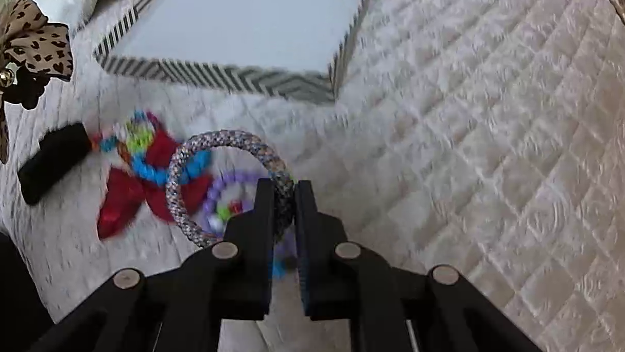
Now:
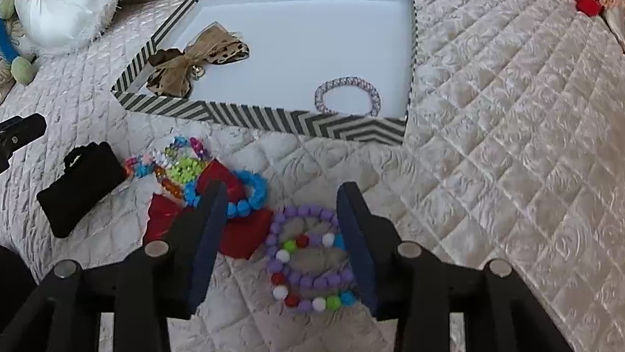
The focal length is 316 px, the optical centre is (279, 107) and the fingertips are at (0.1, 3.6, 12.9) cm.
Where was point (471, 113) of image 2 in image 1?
[430, 72]
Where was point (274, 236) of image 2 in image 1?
[212, 202]
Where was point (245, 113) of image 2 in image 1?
[196, 72]
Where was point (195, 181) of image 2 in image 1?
[145, 151]
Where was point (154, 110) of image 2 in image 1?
[124, 71]
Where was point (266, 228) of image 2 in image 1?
[204, 193]
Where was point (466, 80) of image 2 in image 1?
[427, 38]
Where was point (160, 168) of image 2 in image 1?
[120, 142]
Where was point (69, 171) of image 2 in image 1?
[42, 148]
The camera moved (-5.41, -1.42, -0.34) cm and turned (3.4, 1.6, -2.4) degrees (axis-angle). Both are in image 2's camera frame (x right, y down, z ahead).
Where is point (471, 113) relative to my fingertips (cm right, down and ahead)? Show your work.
Match in image 1: (430, 72)
Lens distortion: too large to triangulate
Depth ≈ 24.6 cm
Right of the camera ≈ 17.3 cm
Down from the camera ≈ 0.5 cm
Offset = (right, down, depth) - fingertips = (17.3, 0.5, 24.6) - (0.1, 3.6, 12.9) = (17.2, -3.1, 11.7) cm
Between the fingers? no
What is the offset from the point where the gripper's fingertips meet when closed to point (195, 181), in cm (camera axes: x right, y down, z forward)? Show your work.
Match in image 1: (145, 151)
Lens distortion: too large to triangulate
Depth ≈ 24.7 cm
Right of the camera ≈ -6.9 cm
Down from the camera ≈ 6.0 cm
Offset = (right, down, depth) - fingertips = (-6.9, 6.0, 24.7) - (0.1, 3.6, 12.9) = (-7.0, 2.4, 11.8) cm
Between the fingers? no
